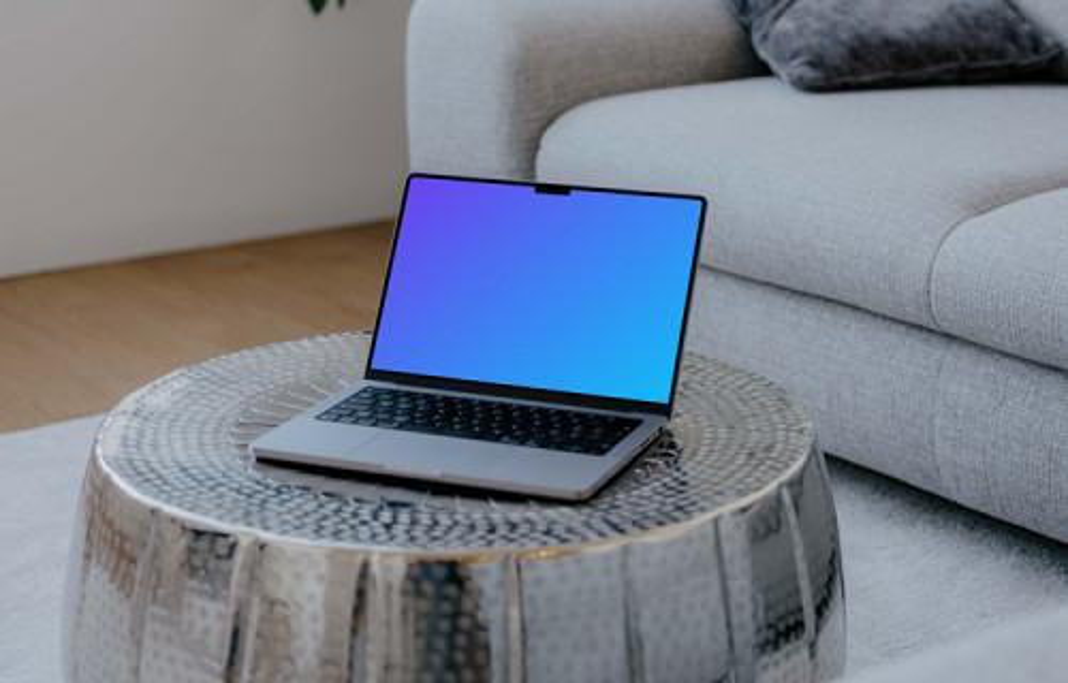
**Question:** The laptop located at x=515, y=340 from the hammered metal table top located at x=417, y=519, distance? Report lengths in metres.
**Answer:** 0.30

**Question:** What's the depth of the laptop located at x=515, y=340 in this frame? Report lengths in metres.
**Answer:** 2.09

**Question:** Does the laptop keyboard located at x=483, y=421 lie farther from the camera than the spot at pixel x=1015, y=334? Reply YES or NO.
**Answer:** NO.

**Question:** Need depth of the spot at pixel x=599, y=477 from the camera. Report lengths in metres.
**Answer:** 1.89

**Question:** Give me the range from the camera to the screen bezel located at x=509, y=387. Report lengths in metres.
**Answer:** 2.07

**Question:** Please tell me the depth of the hammered metal table top located at x=417, y=519 as seen from the camera. Report lengths in metres.
**Answer:** 1.84

